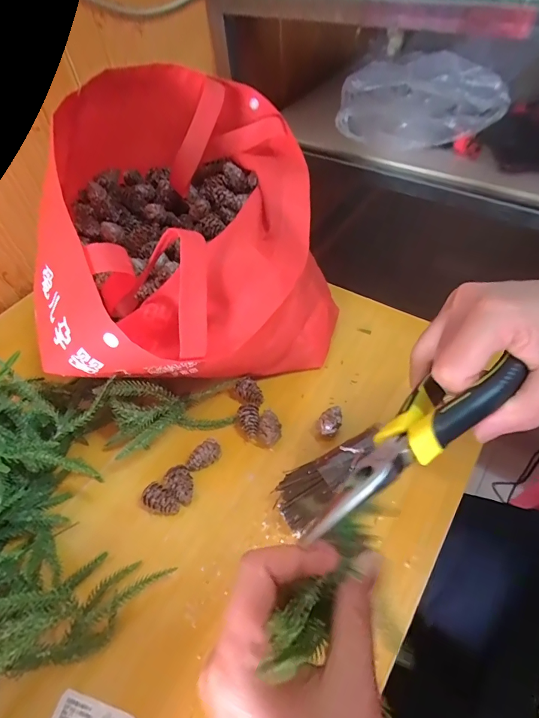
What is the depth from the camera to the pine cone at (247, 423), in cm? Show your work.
Edge pixels: (247, 404), (247, 439)
Physical span parallel to the image plane ≈ 3.5 cm
Apparent span = 439 - 404 = 35 px
Focal length ≈ 400 px
Depth = focal length · physical span / apparent span = 400 · 3.5 / 35 = 40.0 cm
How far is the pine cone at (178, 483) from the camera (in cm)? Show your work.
Edge pixels: (166, 471), (191, 500)
Physical span parallel to the image plane ≈ 3.5 cm
Apparent span = √((191 - 166)² + (500 - 471)²) = 38 px
Depth = focal length · physical span / apparent span = 400 · 3.5 / 38 = 36.8 cm
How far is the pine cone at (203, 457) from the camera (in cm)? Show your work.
Edge pixels: (187, 469), (219, 444)
Physical span parallel to the image plane ≈ 3.9 cm
Apparent span = √((219 - 187)² + (469 - 444)²) = 41 px
Depth = focal length · physical span / apparent span = 400 · 3.9 / 41 = 38.0 cm
